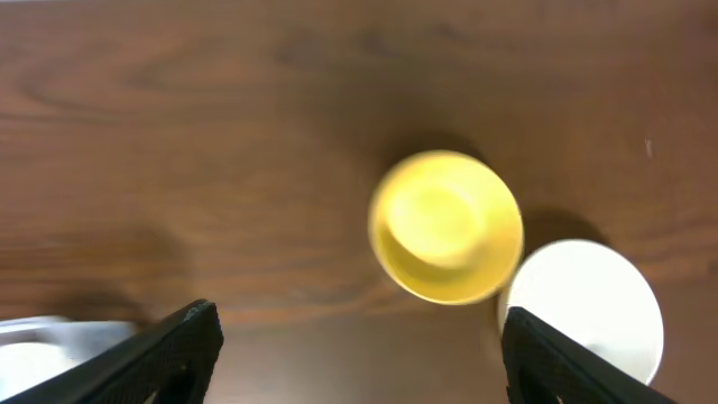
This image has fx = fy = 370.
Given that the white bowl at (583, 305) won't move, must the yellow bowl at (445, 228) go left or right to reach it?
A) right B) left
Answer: A)
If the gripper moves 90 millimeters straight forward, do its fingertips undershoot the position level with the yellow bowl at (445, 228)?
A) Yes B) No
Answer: A)
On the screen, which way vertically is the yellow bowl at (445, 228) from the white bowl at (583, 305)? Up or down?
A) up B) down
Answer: A)
